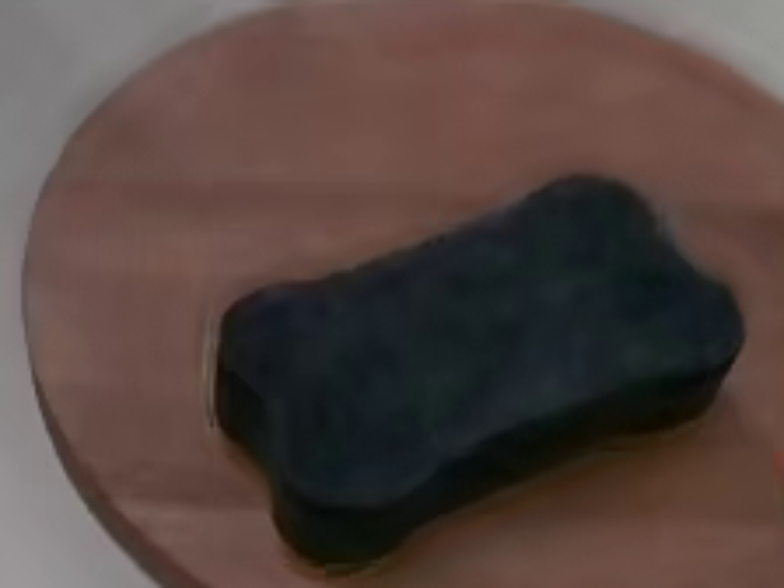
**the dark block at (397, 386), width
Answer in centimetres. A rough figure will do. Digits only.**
4

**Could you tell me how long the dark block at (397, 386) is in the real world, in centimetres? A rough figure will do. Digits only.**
7

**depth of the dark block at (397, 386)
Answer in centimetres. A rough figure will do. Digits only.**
18

